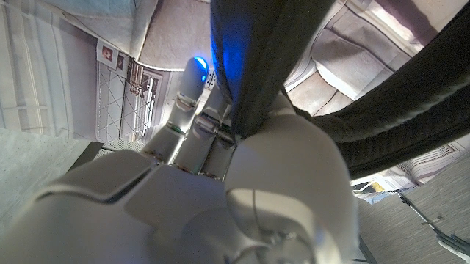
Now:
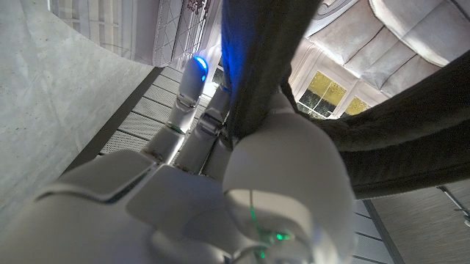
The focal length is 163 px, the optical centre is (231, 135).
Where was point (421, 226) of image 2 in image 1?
[397, 242]
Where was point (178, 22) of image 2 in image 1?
[122, 103]
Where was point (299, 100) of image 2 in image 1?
hidden
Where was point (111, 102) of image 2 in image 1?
[56, 167]
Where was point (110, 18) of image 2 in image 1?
[34, 101]
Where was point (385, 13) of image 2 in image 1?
[336, 81]
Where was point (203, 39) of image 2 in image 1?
[155, 118]
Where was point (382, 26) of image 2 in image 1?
[336, 91]
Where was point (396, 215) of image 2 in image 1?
[374, 232]
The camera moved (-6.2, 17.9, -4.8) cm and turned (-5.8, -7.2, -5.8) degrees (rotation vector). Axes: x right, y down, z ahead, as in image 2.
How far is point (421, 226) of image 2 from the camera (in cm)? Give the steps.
Same point in image 1: (397, 242)
Lens distortion: small, but non-square pixels can throw off triangulation
Depth ≈ 145.9 cm
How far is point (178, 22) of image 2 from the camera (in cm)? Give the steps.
Same point in image 1: (122, 103)
Lens distortion: small, but non-square pixels can throw off triangulation
Depth ≈ 51.8 cm
